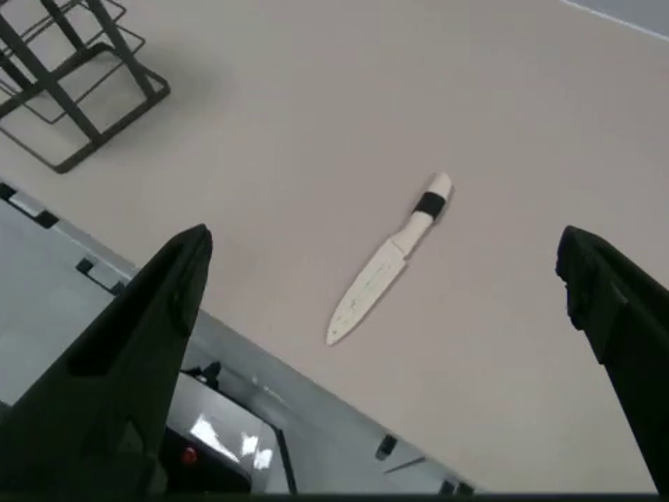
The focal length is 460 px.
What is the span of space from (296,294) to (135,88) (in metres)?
0.298

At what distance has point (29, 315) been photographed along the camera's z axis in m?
1.182

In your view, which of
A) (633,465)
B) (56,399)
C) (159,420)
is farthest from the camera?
(633,465)

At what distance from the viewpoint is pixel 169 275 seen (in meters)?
0.102

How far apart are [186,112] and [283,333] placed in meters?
0.265

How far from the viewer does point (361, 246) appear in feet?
1.380

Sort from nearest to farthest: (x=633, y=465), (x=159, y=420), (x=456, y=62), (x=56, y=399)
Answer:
(x=56, y=399)
(x=159, y=420)
(x=633, y=465)
(x=456, y=62)

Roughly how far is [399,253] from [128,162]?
0.943 feet

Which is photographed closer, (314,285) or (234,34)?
(314,285)

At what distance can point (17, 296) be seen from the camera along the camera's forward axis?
120.5 cm

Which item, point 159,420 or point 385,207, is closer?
point 159,420

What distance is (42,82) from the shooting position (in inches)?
15.86

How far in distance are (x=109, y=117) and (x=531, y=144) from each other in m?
0.441

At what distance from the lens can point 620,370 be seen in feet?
0.303

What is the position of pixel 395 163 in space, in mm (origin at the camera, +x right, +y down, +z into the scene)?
(61, -87, 454)

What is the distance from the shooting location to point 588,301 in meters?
0.106

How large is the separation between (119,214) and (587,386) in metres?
0.447

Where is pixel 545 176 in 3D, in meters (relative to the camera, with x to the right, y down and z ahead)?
(0.210, -0.074, 0.442)

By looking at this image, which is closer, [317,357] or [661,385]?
[661,385]

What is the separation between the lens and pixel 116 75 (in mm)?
509

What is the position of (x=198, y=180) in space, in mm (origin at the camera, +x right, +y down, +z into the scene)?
(-134, -70, 457)

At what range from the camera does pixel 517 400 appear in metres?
0.361

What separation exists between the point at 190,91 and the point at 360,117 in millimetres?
189
